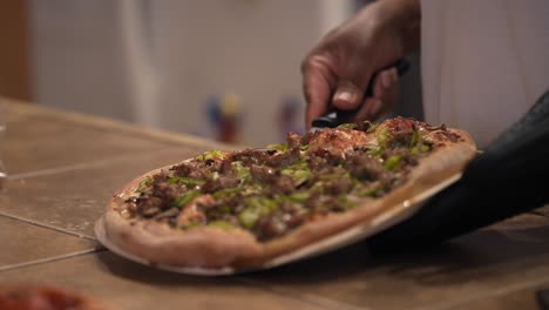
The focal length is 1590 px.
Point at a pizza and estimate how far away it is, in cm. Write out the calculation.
Position in the image: (278, 191)
Edge pixels: (106, 237), (472, 146)
Span in the image = √((472 − 106)² + (237 − 146)²) = 377 px
Real span ≈ 30.0 cm
Distance = focal length × real span / span in the image = 1590 × 30.0 / 377 = 126.5 cm
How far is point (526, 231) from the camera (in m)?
1.36
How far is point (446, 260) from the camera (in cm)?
128.1
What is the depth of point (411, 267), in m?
1.27
